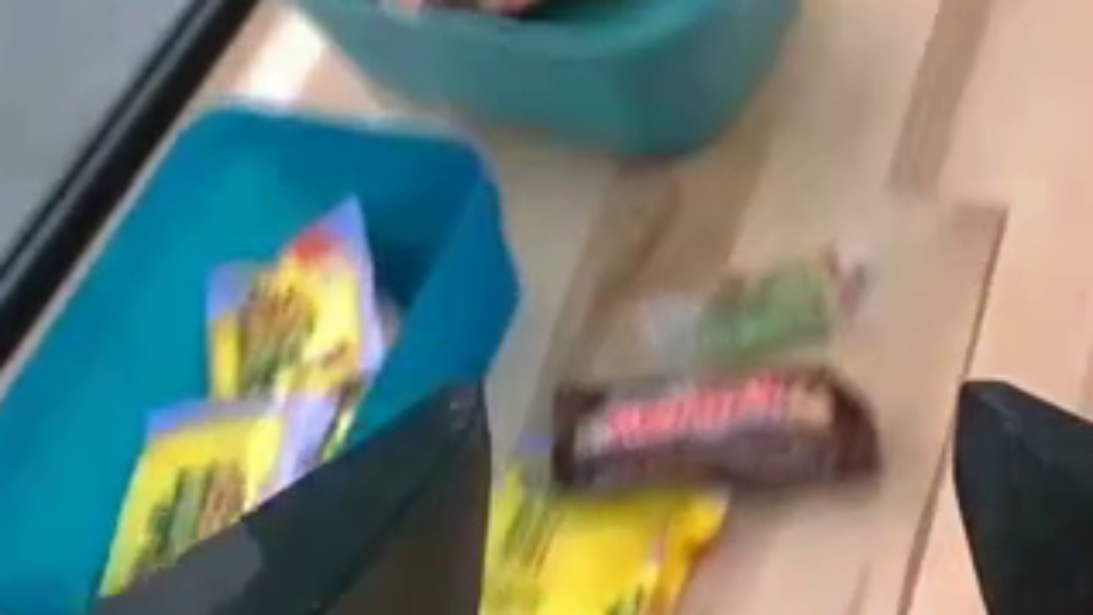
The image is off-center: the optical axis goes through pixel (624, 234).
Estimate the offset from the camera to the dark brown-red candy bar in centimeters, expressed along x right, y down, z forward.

(4.3, 5.7, 32.8)

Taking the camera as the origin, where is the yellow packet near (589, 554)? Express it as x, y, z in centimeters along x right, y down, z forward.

(-1.1, 9.5, 33.0)

